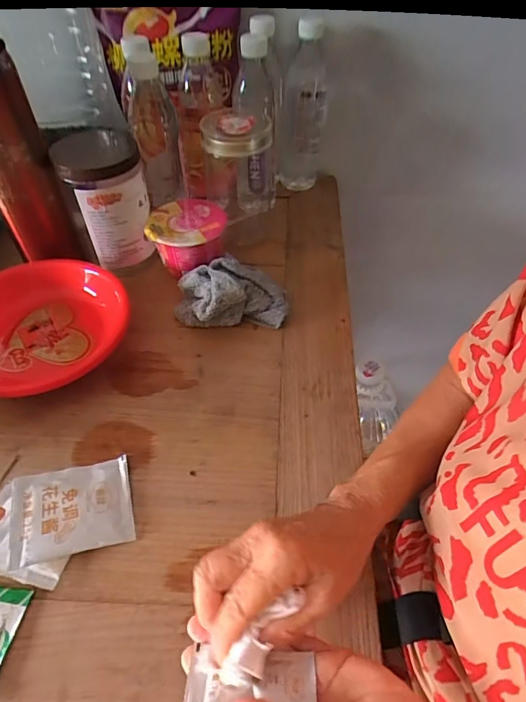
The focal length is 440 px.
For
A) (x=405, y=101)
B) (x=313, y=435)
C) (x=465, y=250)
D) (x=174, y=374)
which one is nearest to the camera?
(x=313, y=435)

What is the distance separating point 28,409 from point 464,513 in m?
0.406

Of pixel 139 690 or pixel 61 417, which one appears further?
pixel 61 417

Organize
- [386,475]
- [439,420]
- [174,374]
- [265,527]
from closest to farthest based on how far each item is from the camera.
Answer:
1. [265,527]
2. [386,475]
3. [439,420]
4. [174,374]

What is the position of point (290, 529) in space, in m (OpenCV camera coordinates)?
(0.017, 0.112, 0.276)

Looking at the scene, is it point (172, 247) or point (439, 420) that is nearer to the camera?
point (439, 420)

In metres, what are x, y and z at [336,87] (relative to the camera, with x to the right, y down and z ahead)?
(0.107, -0.381, 0.637)

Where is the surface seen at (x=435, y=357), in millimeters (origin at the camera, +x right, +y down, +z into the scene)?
(447, 16, 1143)

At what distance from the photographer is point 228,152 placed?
526 mm

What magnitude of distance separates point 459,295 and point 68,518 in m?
0.991

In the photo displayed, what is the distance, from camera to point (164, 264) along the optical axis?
57.2 cm

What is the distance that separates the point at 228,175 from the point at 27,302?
36.7cm

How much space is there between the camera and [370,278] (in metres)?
0.963

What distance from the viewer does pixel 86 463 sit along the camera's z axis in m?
0.415

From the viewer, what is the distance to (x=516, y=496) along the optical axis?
0.769ft

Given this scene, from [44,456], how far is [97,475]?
63 mm

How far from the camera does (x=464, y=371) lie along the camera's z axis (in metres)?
0.349

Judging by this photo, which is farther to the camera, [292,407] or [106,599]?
[292,407]

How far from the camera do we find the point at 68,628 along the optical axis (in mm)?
331

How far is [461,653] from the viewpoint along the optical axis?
26.7 centimetres

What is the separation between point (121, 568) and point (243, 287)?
1.019 ft

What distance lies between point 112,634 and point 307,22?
683 millimetres

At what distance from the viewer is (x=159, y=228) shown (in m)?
0.536
